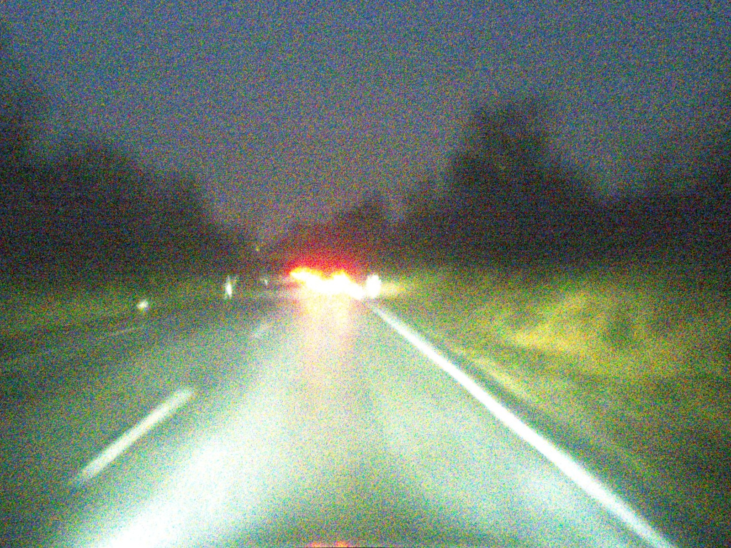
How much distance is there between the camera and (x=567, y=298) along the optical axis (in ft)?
66.5

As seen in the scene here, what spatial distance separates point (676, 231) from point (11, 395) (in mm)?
14605

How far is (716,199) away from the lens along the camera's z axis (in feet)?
49.5

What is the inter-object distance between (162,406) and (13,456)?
218cm

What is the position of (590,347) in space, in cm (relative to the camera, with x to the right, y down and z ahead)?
(457, 142, 1513)

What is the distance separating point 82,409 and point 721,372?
8.77 metres

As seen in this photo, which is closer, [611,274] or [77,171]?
[611,274]

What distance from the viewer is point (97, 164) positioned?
36080mm

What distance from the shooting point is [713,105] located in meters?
14.6

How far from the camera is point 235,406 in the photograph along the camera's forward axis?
8448mm

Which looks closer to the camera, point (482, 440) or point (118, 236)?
point (482, 440)

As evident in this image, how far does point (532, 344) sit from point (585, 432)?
9554 mm

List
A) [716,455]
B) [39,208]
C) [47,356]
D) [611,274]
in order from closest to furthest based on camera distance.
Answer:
[716,455], [47,356], [611,274], [39,208]

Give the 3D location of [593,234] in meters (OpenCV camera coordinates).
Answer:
(6.67, -1.11, 21.76)

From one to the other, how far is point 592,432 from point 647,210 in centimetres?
1381

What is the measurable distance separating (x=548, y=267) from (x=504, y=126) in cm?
1104

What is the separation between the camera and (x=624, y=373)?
12.4 metres

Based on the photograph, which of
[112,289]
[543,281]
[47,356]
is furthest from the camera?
[112,289]

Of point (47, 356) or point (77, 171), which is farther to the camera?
point (77, 171)

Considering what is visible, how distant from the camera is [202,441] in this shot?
6688mm

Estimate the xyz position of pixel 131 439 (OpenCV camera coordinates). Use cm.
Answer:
(-214, 145, 671)

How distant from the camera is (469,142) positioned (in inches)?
1459

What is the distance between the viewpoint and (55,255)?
27853 mm
